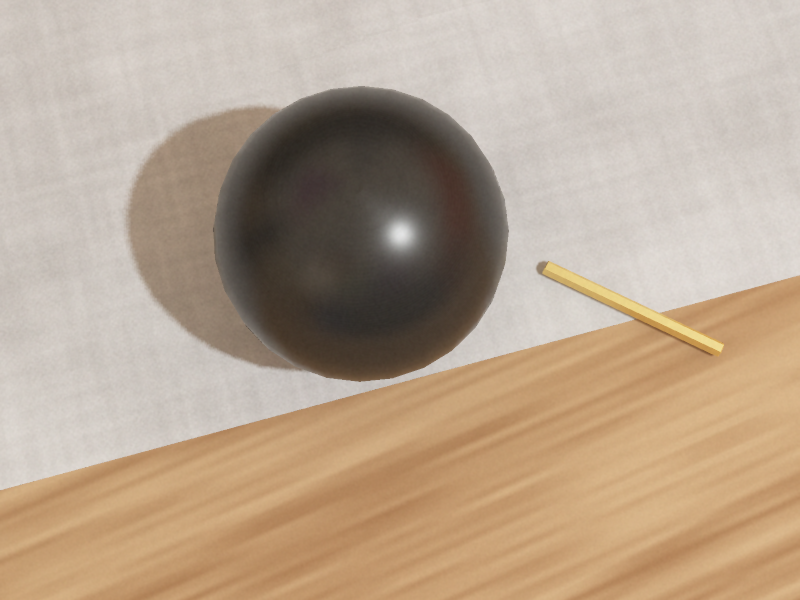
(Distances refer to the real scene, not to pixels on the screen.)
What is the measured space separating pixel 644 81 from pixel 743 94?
0.086 ft

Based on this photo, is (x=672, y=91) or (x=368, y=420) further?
(x=672, y=91)

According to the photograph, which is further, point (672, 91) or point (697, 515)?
point (672, 91)

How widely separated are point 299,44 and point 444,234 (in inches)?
3.96

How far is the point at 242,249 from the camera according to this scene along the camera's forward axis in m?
0.249

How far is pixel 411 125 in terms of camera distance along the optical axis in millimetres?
248

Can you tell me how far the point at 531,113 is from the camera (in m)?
0.314

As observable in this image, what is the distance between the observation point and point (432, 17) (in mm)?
320

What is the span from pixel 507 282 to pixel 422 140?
0.067 meters

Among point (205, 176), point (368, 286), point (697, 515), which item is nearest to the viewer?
point (368, 286)

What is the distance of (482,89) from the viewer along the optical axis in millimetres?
315

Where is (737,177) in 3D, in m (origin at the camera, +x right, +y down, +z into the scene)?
(0.088, -0.032, 0.309)

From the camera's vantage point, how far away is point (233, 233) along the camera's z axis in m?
0.250

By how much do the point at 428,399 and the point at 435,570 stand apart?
4.2 centimetres

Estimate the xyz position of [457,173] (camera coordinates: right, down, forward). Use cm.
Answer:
(1.2, -2.6, 24.8)

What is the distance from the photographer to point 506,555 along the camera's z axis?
0.287m

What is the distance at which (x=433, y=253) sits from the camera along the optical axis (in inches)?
9.53

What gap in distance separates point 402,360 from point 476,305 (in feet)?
0.065

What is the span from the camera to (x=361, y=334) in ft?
0.807

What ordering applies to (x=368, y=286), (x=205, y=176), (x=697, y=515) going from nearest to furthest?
1. (x=368, y=286)
2. (x=697, y=515)
3. (x=205, y=176)

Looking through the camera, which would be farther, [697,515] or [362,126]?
[697,515]

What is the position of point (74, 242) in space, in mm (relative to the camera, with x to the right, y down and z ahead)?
(-84, -15, 306)

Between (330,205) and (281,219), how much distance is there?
0.036ft
